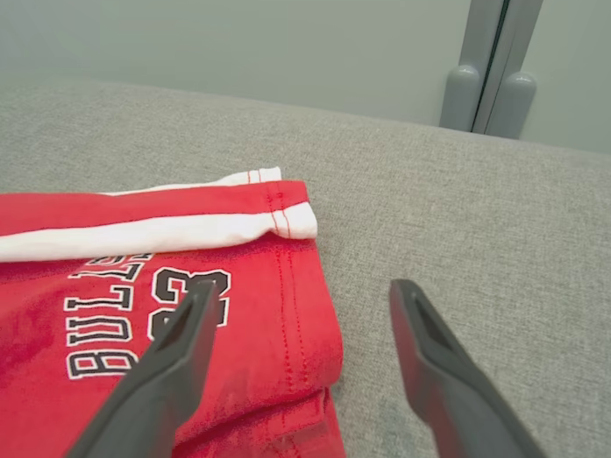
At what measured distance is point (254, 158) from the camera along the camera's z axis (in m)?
0.261

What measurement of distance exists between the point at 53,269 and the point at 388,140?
0.653 ft

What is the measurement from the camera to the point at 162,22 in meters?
0.686

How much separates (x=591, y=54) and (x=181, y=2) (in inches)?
21.33

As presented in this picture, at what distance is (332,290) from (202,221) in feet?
0.206

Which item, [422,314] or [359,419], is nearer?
[422,314]

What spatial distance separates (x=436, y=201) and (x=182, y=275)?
0.435 ft

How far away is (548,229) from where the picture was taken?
0.692 ft

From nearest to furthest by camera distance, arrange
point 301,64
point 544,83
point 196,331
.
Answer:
point 196,331
point 544,83
point 301,64

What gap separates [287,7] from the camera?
0.599m

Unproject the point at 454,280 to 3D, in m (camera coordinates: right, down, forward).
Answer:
(0.064, 0.022, 0.189)

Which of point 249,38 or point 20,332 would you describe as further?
point 249,38

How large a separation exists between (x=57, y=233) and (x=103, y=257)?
22 millimetres

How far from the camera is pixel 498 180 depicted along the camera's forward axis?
0.242m

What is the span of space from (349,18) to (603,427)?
55.5 cm

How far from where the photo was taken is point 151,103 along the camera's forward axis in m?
0.328

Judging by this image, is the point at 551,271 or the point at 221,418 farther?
the point at 551,271

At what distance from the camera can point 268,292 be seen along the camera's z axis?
16.6 cm

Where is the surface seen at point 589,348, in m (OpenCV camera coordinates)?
(0.107, 0.045, 0.164)

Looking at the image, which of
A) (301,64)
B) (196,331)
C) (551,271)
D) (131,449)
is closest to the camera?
(131,449)

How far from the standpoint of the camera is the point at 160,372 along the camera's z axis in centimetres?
7.6

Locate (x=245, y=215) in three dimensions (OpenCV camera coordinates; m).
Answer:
(-0.026, -0.006, 0.189)

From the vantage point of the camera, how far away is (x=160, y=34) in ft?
2.305
